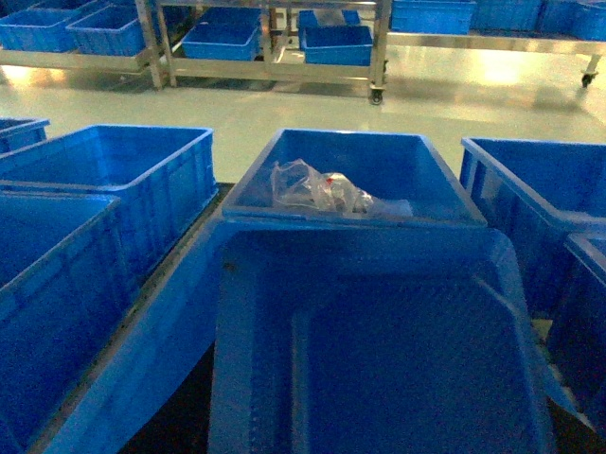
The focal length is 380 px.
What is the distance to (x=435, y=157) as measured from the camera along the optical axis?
75.2 centimetres

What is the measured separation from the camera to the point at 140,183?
1.994 ft

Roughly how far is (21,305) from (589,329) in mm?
601

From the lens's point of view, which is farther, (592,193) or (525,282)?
(592,193)

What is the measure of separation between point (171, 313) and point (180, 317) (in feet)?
0.076

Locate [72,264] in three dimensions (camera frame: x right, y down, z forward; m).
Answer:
(-0.279, 0.032, 0.444)

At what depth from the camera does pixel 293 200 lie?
0.712 meters

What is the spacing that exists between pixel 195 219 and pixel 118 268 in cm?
32.3

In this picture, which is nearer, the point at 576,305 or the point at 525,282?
the point at 576,305

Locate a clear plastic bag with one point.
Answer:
(317, 189)

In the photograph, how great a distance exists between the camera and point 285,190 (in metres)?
0.738

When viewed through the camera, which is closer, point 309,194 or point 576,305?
point 576,305

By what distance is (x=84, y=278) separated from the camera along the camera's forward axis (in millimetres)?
470

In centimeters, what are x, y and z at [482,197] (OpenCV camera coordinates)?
(34.1, -7.9, 76.3)

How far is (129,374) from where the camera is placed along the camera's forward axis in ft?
0.905

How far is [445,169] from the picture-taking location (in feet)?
2.256

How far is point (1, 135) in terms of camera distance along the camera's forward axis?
0.872 m

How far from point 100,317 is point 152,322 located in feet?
0.822
